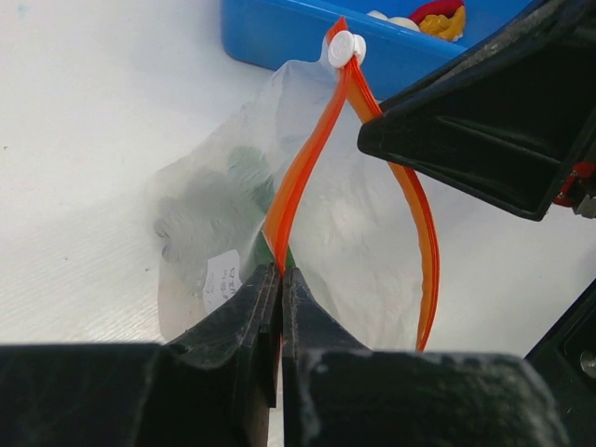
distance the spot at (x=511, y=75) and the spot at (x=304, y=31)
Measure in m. 0.318 m.
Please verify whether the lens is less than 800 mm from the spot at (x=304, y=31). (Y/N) Y.
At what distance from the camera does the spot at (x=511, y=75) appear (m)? 0.140 m.
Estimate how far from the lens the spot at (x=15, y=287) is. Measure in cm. 33.5 cm.
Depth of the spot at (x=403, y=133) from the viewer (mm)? 168 mm.
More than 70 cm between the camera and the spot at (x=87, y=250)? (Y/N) N.
